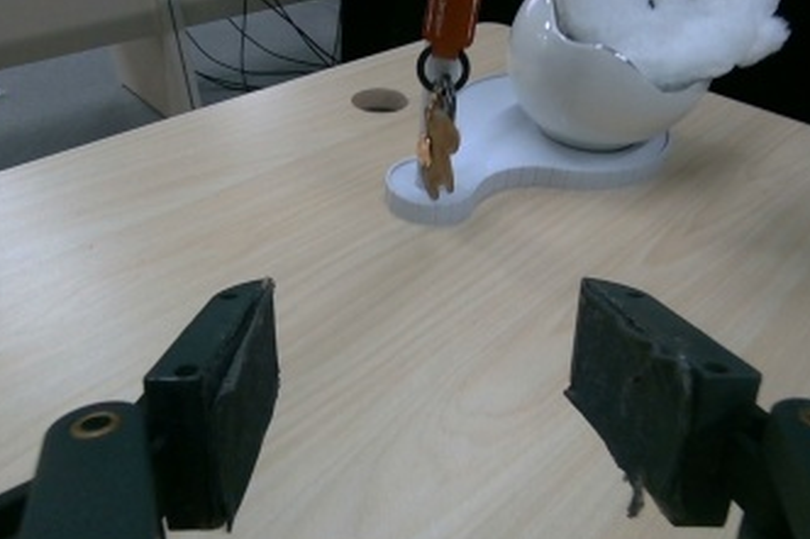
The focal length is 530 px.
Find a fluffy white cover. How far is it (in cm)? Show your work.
Pixel: (691, 30)
Edge pixels: (567, 36), (786, 36)
Size in pixels = 786 - 567 = 219 px
Physical size ≈ 13.3 cm
Depth = focal length * physical size / size in pixels = 530 * 13.3 / 219 = 32.2 cm
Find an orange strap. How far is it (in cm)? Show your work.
Pixel: (452, 13)
Edge pixels: (425, 16), (475, 25)
Size in pixels = sqrt((475 - 425)^2 + (25 - 16)^2) = 51 px
Physical size ≈ 2.6 cm
Depth = focal length * physical size / size in pixels = 530 * 2.6 / 51 = 27.0 cm
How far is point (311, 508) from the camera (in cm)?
19.9
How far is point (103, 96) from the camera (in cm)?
189.1
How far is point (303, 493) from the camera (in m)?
0.203
